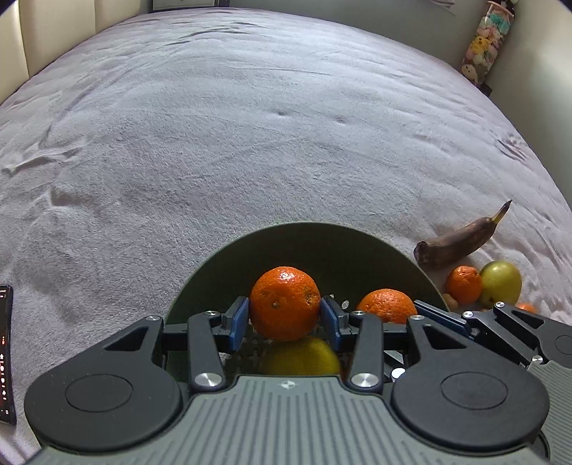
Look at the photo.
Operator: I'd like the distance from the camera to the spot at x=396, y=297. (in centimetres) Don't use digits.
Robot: Fifteen centimetres
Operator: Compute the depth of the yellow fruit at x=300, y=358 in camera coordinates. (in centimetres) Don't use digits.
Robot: Fourteen centimetres
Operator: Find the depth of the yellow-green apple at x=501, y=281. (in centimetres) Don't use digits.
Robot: Twenty-three centimetres
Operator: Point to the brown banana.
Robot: x=454, y=247
